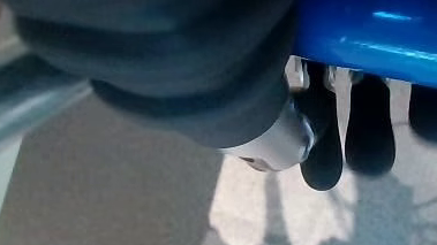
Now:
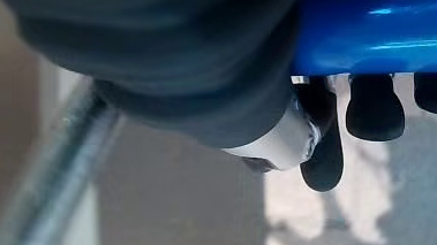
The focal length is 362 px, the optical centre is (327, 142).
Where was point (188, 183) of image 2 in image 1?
[126, 155]
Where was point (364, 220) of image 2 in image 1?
[310, 242]
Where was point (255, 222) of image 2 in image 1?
[191, 215]
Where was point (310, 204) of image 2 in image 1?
[258, 208]
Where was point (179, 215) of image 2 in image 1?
[105, 188]
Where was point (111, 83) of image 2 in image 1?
on the gripper
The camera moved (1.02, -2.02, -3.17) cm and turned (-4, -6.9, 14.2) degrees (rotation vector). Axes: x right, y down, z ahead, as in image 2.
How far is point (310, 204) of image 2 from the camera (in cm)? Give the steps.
In image 1: (258, 208)
Lens distortion: small
With the camera's turn undone = (258, 208) rotated by (4, 6.9, -14.2) degrees = (317, 191)
Parallax in y = 191 − 204 = -13 px
Pixels from centre = 191 − 142 = 49 px
Depth = (focal length × move down − pixels from centre × move ahead) / parallax = (362 × (-2.02) − 49 × (-3.17)) / (-13) = (-731.24 − (-155.33)) / (-13) = -575.91 / (-13) = 44.3 cm
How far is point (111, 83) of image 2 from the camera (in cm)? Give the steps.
In image 1: it moves with the camera, so can't triangulate
Depth ≈ 6.6 cm
